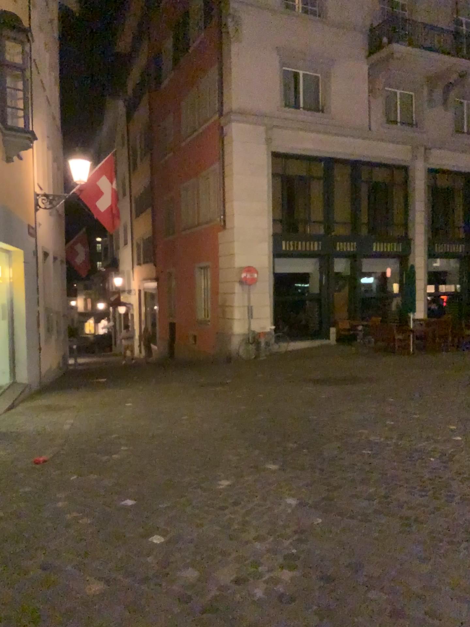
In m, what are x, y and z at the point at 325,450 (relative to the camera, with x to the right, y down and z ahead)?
(0.87, 1.37, 4.97)

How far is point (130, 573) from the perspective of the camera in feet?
9.45

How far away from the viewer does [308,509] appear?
3.65 metres

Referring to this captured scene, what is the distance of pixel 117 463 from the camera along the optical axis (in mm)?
4766

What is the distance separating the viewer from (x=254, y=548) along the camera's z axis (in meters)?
3.12

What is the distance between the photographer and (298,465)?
4594mm

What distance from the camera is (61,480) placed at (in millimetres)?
4340

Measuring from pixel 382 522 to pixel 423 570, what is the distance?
601 millimetres

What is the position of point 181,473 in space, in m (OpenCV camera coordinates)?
(-0.45, 1.42, 4.48)

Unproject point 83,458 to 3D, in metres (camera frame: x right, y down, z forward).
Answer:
(-1.42, 1.42, 4.92)

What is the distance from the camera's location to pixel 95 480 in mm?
4324

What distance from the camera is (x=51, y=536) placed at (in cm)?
334

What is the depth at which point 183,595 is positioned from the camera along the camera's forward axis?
2.66 metres

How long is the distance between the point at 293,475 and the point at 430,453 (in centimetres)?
138
